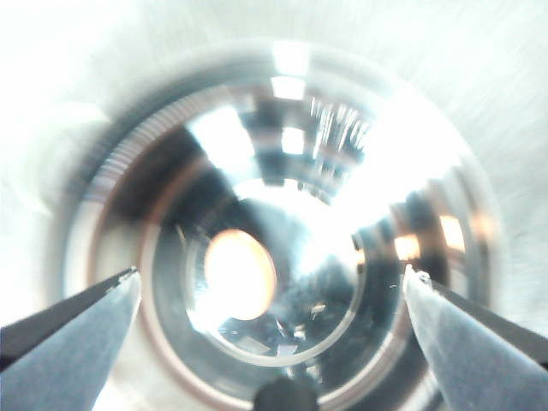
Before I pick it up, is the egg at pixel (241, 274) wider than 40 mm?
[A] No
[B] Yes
[B] Yes
